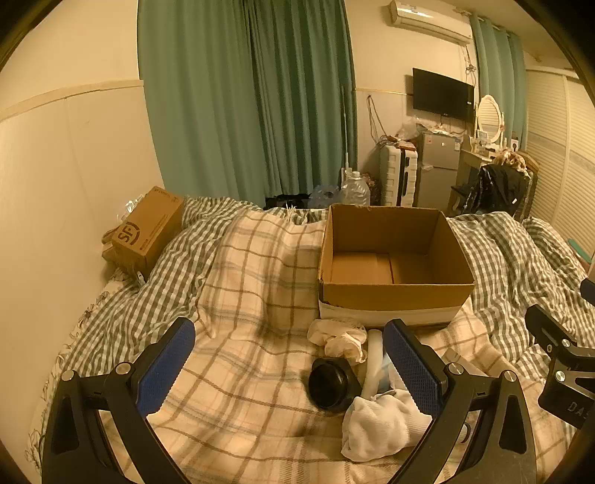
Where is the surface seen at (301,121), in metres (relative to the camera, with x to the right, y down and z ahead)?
(0.118, -1.292, 1.951)

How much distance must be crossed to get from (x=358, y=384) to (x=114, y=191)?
0.709 metres

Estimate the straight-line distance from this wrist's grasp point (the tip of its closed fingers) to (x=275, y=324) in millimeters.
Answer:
239

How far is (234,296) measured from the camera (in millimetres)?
367

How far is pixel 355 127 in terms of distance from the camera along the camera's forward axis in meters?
1.890

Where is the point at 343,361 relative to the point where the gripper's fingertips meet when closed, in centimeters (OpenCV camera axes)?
(6.7, 9.7, 12.6)

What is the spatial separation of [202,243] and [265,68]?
6.999ft

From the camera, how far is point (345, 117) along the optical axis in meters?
1.891

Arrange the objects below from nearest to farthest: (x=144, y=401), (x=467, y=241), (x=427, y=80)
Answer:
(x=144, y=401), (x=467, y=241), (x=427, y=80)

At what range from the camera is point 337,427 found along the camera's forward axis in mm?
204

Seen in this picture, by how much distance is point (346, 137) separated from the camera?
200.8 cm

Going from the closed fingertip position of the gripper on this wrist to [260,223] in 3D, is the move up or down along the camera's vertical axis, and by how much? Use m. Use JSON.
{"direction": "up", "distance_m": 0.102}

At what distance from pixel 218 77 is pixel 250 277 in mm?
1390

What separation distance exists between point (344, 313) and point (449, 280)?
191mm

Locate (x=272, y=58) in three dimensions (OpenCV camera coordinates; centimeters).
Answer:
(-16.2, -188.5, 159.5)

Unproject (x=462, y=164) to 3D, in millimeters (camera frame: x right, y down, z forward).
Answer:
(1679, -878, 1619)

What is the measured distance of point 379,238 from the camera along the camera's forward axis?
1.369ft

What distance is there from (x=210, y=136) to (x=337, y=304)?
119.0 cm

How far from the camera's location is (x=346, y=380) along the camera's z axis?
0.222 meters

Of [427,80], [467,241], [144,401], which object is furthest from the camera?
[427,80]

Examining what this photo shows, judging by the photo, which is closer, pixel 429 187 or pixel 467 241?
pixel 467 241

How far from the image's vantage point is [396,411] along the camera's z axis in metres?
0.150

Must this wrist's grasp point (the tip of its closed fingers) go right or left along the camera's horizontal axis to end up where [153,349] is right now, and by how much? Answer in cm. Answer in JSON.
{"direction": "left", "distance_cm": 5.3}

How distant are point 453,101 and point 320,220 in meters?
2.281

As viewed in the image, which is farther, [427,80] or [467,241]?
[427,80]

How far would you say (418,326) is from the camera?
0.959 feet
